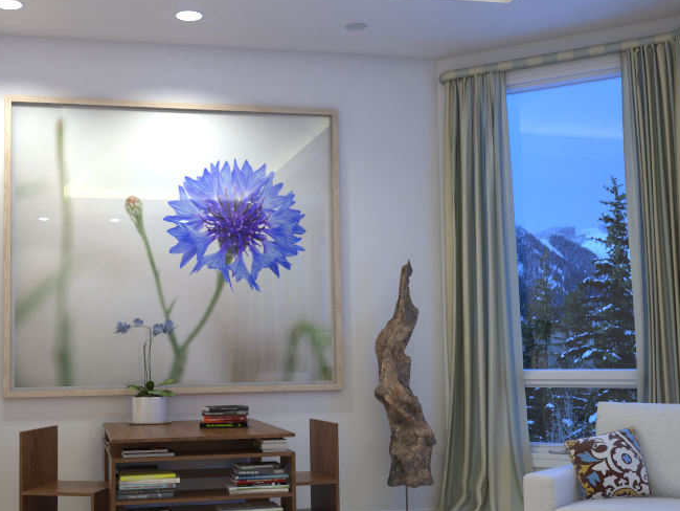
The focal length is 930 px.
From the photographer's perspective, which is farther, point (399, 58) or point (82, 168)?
point (399, 58)

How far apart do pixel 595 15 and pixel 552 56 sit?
0.30 meters

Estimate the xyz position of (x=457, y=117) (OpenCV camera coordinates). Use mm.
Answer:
(621, -729, 5011)

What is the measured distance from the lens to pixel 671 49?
4.52 meters

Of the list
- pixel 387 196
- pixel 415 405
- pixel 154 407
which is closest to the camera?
pixel 154 407

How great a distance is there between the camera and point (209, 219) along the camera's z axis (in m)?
4.66

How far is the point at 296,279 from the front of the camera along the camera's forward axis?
15.6ft

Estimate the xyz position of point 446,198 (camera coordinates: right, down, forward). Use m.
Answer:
(0.56, -0.30, 4.98)

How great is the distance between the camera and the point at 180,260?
15.1 ft

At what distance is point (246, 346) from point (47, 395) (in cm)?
100

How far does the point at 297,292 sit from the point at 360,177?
705 mm

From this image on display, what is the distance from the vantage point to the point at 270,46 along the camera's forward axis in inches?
189

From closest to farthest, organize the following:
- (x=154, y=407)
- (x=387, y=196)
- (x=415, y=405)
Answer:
1. (x=154, y=407)
2. (x=415, y=405)
3. (x=387, y=196)

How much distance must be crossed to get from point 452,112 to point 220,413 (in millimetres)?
2078

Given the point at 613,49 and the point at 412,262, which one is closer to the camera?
the point at 613,49

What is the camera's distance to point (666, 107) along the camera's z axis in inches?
178

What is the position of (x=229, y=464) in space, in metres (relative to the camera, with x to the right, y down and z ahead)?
(-0.55, 1.04, 4.57)

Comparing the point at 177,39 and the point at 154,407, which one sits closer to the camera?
the point at 154,407

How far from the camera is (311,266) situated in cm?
479

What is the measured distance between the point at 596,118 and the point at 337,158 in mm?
1315

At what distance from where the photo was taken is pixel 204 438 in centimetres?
365

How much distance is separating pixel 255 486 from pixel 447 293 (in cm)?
169

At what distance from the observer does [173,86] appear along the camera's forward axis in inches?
185
